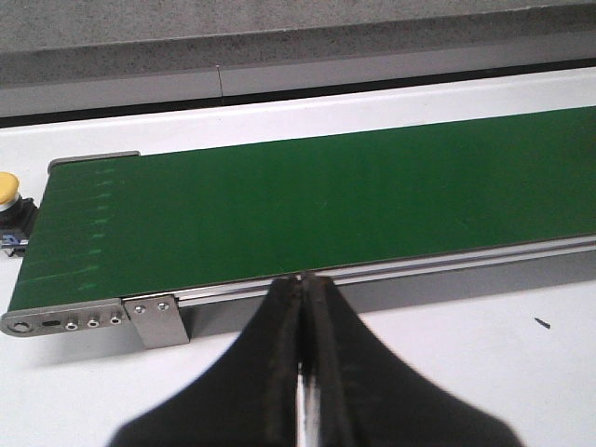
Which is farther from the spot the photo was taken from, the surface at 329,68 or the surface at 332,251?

surface at 329,68

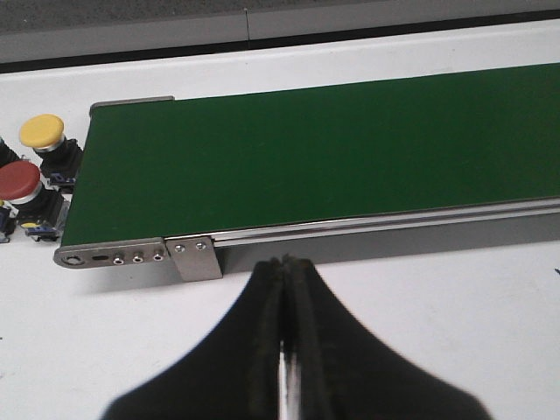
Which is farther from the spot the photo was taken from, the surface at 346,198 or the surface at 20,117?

surface at 20,117

